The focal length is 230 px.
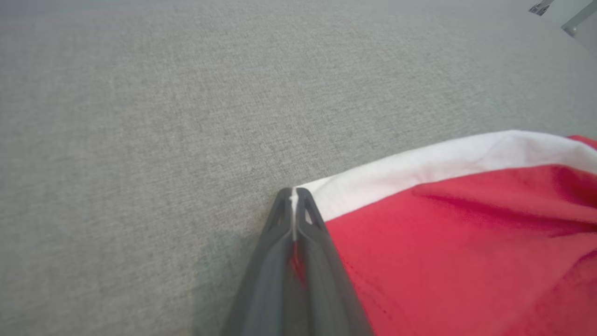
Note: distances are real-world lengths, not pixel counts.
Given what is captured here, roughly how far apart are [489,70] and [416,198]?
0.583 feet

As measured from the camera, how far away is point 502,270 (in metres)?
0.098

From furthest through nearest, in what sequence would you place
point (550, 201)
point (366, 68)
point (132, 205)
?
1. point (366, 68)
2. point (550, 201)
3. point (132, 205)

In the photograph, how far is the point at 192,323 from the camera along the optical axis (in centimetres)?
7.6

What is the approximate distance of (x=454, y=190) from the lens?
0.114 m

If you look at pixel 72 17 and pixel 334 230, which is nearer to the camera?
pixel 334 230

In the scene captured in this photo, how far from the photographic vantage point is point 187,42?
0.134 metres

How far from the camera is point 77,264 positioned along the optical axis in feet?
0.248

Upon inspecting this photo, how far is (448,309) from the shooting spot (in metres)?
0.088

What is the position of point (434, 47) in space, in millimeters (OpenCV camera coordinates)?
(116, -113, 192)

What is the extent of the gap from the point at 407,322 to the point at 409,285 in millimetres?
13

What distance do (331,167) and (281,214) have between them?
39mm

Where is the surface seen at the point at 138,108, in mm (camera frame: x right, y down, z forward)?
(-77, -33, 107)

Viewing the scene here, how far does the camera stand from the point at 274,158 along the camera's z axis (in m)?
0.109

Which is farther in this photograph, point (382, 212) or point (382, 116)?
point (382, 116)

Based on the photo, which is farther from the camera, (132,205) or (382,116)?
(382,116)

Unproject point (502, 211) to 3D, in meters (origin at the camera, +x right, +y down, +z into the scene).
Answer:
(0.103, 0.017, 0.112)

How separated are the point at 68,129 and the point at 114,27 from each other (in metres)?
0.078

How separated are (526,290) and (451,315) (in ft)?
0.134

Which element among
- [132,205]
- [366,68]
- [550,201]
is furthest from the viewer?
[366,68]

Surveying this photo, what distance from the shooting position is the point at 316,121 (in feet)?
0.409

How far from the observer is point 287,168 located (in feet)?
0.355

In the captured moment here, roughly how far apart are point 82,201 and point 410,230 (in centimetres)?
13.6
